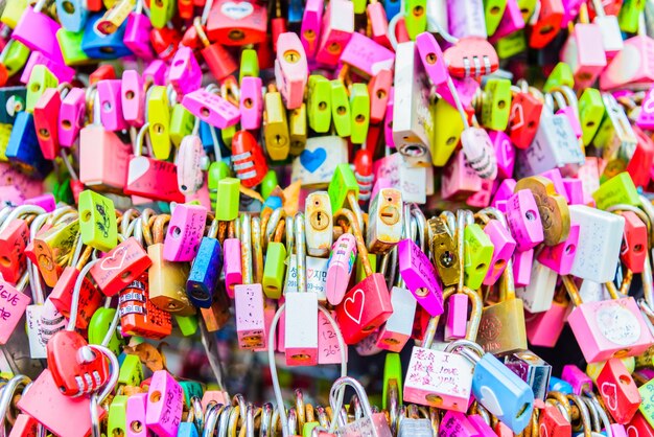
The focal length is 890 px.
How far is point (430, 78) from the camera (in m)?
0.606
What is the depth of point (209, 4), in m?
0.679
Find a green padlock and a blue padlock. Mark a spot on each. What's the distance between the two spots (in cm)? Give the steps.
Green padlock: pixel (476, 255), depth ≈ 54.8 cm
Blue padlock: pixel (498, 387), depth ≈ 50.4 cm
Difference across the image ≈ 7.3 cm
Depth difference = 54.8 - 50.4 = 4.4 cm
Straight-line distance = √(difference across the image² + depth difference²) = √(7.3² + 4.4²) = 8.5 cm
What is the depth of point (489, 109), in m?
0.648
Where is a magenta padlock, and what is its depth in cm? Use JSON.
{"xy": [420, 277], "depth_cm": 54.0}
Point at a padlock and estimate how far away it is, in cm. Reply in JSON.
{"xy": [364, 294], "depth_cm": 54.0}
